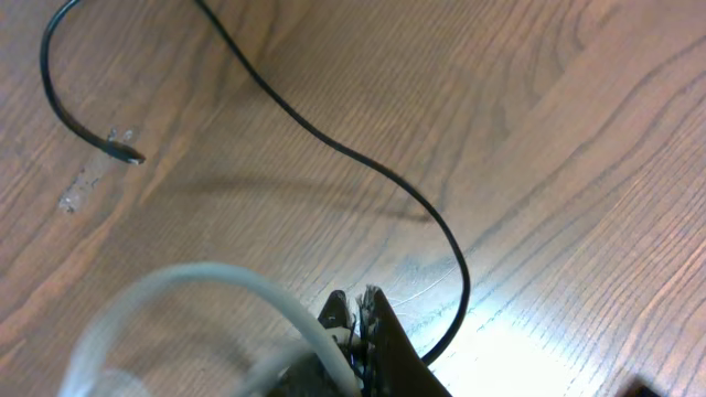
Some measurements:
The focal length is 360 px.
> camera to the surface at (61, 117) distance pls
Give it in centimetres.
Estimated at 27.4 centimetres.
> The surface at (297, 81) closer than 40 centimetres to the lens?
Yes
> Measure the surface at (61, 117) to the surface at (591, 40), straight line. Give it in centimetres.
~41.1 centimetres
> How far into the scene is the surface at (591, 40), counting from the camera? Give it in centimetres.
Roughly 26.9 centimetres from the viewpoint.
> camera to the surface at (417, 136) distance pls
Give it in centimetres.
The depth is 27.2 centimetres.
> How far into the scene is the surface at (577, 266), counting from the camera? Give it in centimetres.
Estimated at 27.3 centimetres.
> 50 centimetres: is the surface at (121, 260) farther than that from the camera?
No
